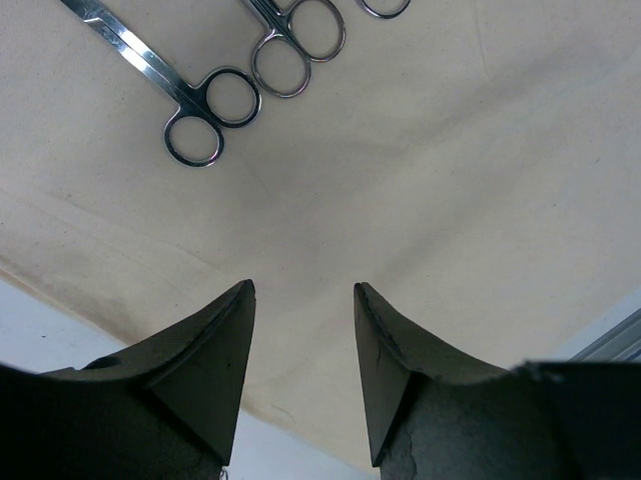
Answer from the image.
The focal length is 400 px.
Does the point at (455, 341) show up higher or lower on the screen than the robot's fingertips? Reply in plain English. The point at (455, 341) is lower in the camera image.
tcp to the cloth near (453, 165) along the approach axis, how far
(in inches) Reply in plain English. The fingertips would draw even with the cloth near (453, 165) after a forward move of 3.9 in.
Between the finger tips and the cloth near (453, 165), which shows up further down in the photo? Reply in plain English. In the photo, the finger tips appear further down.
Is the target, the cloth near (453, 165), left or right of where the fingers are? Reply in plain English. Relative to the end effector, the cloth near (453, 165) falls on the right.
